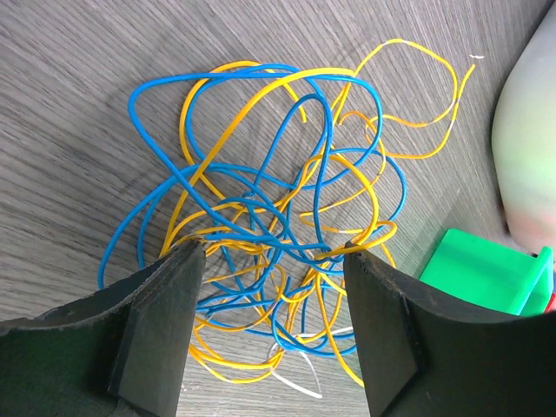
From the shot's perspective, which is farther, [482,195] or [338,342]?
[482,195]

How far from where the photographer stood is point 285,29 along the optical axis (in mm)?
147

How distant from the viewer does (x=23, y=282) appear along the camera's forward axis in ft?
0.376

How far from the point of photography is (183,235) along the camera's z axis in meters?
0.147

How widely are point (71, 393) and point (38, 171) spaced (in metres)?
0.076

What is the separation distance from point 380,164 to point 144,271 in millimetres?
163

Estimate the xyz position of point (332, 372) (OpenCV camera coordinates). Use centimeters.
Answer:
(4.2, 12.7, 26.7)

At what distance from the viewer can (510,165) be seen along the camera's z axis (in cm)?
30.9

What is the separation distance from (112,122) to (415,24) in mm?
180

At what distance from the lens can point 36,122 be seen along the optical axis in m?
0.103

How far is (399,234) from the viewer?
26.5 cm

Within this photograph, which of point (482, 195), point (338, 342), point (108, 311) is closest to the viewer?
point (108, 311)

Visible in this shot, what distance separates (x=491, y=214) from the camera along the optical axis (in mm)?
383

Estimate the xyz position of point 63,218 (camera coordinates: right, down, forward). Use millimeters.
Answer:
(-74, 3, 116)

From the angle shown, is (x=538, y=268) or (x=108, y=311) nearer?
(x=108, y=311)

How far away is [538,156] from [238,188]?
26.5 cm

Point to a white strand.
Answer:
(297, 386)

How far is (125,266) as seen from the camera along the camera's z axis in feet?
0.443
